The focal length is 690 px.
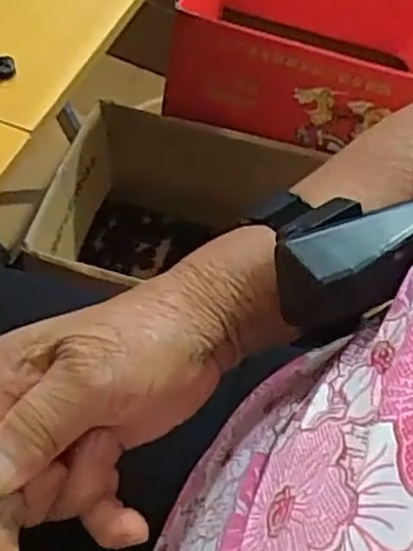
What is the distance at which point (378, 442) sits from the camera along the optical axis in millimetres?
195

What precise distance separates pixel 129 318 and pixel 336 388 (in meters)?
0.078

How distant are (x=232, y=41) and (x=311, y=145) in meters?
0.184

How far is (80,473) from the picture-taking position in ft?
0.847

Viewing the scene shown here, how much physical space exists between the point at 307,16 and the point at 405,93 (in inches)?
19.46

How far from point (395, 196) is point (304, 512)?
141mm

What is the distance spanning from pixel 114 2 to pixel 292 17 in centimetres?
48.5

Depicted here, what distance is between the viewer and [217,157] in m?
0.993

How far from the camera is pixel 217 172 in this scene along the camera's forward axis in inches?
40.03

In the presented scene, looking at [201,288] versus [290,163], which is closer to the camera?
[201,288]

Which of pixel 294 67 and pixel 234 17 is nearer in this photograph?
pixel 294 67

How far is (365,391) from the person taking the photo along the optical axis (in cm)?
22.7

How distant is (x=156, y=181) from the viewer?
102.5 centimetres

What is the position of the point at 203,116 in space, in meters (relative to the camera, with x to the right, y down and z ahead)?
(-0.006, -0.218, 0.954)

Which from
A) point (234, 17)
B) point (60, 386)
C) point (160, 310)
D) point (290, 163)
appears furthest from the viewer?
point (234, 17)

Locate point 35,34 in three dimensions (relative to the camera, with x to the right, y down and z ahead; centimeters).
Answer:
(-24.9, -34.9, 98.9)

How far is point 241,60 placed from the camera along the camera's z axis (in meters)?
0.884

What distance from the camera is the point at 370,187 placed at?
0.974 ft

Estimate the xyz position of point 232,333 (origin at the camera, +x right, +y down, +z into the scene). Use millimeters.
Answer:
(10, 23, 275)

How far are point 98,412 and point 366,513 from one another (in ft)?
0.313

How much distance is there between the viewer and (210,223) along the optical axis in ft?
3.643

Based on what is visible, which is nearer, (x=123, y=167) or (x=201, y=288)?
(x=201, y=288)

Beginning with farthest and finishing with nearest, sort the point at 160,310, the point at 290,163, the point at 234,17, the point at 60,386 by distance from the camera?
the point at 234,17, the point at 290,163, the point at 160,310, the point at 60,386
